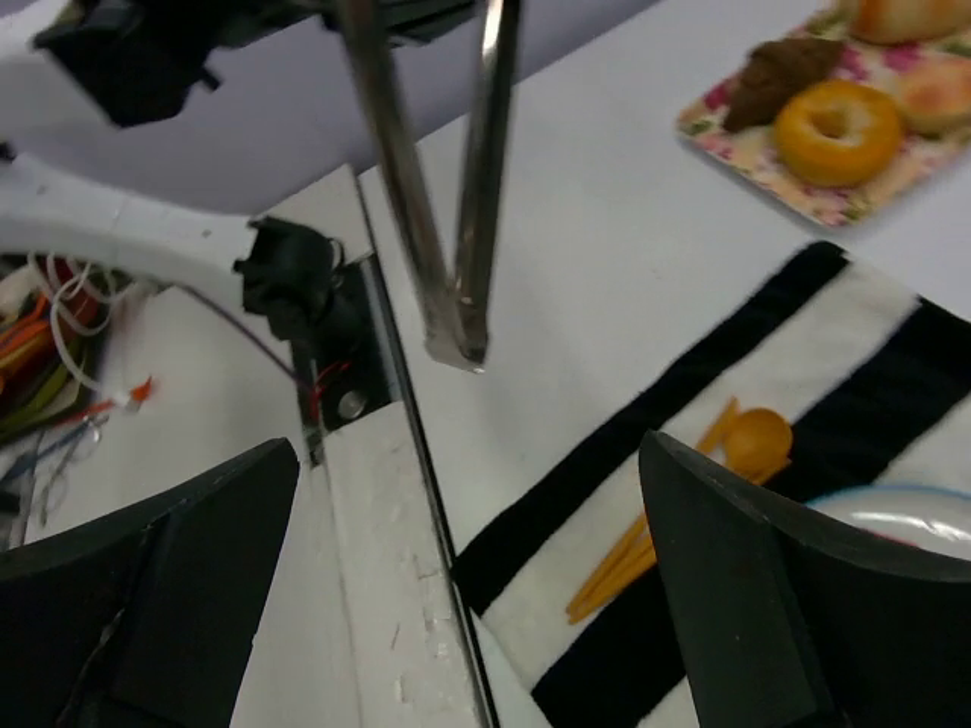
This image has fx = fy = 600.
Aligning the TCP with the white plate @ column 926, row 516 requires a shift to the right.
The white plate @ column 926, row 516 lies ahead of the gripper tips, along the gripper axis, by 0.071 m.
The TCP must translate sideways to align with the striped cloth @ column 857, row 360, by 0.258 m to the right.
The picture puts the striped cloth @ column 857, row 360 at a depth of 0.405 m.
